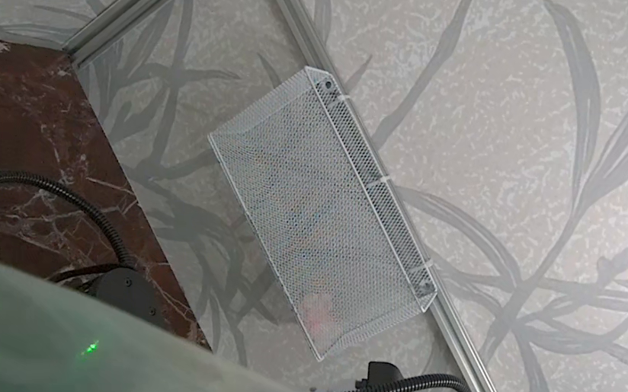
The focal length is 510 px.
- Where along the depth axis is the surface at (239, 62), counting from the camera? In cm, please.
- 85.7 cm.
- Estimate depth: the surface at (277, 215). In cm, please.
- 78.9 cm.
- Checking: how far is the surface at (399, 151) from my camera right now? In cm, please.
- 77.1 cm.
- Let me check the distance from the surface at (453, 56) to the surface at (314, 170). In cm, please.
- 26.1 cm.
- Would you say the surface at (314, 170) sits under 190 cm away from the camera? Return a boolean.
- True
